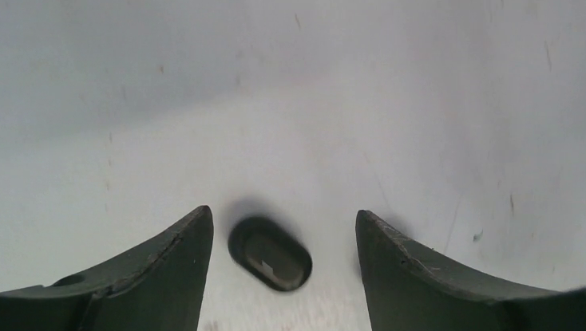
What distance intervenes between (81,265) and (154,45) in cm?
15.5

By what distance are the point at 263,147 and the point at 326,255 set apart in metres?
0.097

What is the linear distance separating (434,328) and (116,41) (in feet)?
0.791

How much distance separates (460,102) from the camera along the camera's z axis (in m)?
0.296

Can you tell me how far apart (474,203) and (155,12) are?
297 millimetres

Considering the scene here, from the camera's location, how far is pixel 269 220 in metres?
0.244

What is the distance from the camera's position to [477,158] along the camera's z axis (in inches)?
11.92

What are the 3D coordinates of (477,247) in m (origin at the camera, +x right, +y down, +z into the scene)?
(0.166, 0.074, 0.306)

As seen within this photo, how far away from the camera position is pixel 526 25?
1.023ft

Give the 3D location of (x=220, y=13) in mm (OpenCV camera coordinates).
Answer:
(-51, -106, 242)

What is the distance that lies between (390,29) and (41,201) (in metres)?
0.280

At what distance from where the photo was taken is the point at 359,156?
273 mm

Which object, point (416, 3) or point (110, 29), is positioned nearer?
point (110, 29)

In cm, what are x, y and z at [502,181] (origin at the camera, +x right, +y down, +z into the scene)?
(18.9, 1.5, 31.1)

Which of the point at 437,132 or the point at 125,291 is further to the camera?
the point at 437,132

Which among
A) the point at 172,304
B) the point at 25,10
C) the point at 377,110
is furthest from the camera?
the point at 377,110

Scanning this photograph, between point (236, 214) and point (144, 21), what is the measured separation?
0.145m

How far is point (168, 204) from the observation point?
0.775 ft

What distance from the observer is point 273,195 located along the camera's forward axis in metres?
0.255

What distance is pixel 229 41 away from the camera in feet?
0.800

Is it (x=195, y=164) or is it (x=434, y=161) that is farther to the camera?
(x=434, y=161)

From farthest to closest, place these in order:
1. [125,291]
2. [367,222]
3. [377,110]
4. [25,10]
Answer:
[377,110] > [25,10] > [367,222] > [125,291]

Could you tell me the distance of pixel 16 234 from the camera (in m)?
0.212
